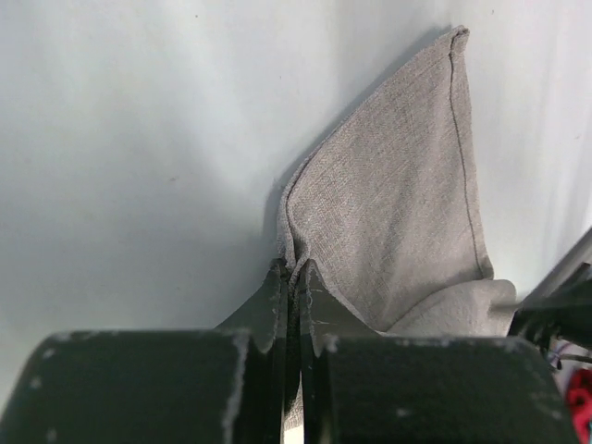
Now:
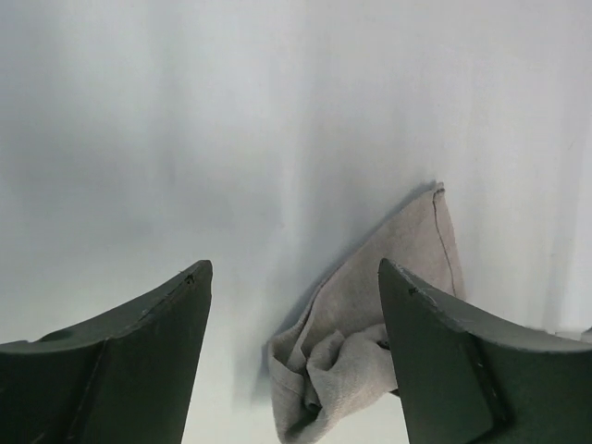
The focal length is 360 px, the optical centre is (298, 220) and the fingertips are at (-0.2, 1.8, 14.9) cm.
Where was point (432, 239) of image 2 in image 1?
[443, 119]
